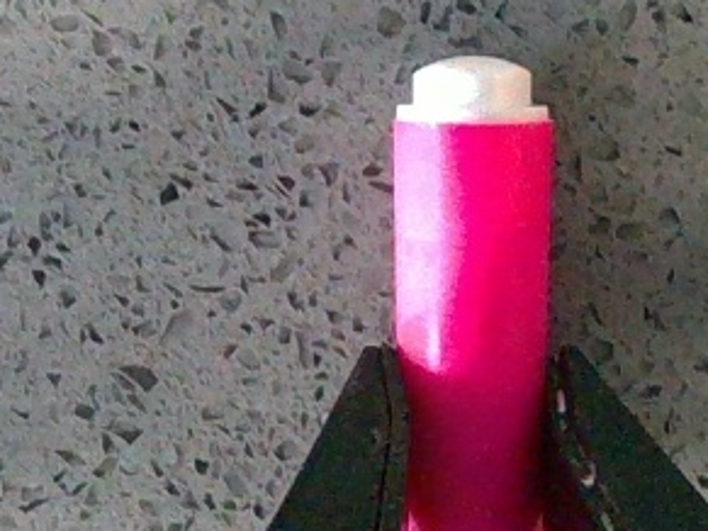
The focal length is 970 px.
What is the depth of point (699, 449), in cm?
10.1
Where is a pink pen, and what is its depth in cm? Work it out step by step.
Pixel: (473, 144)
Opposite edges: (410, 395), (542, 398)
Size in the image = sqrt((542 - 410)^2 + (398 - 395)^2) = 132 px
True size ≈ 1.2 cm
Distance = focal length * true size / size in the image = 970 * 1.2 / 132 = 8.8 cm
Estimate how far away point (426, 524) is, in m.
0.09
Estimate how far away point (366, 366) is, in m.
0.09
